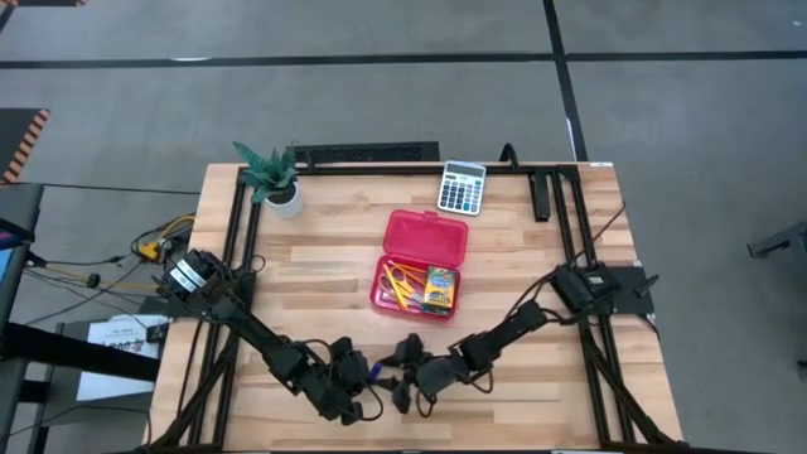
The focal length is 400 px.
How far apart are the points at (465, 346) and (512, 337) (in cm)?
12.6
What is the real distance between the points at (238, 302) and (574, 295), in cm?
56.7
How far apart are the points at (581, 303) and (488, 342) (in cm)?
20.2
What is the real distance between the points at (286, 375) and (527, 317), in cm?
46.3
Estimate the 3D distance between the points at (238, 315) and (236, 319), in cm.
0.7
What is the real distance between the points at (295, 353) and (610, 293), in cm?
68.1
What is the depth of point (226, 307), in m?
0.662
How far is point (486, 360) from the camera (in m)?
0.801
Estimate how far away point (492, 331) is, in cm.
78.0
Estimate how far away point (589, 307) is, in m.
0.683
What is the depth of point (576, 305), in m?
0.682
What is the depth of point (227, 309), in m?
0.661
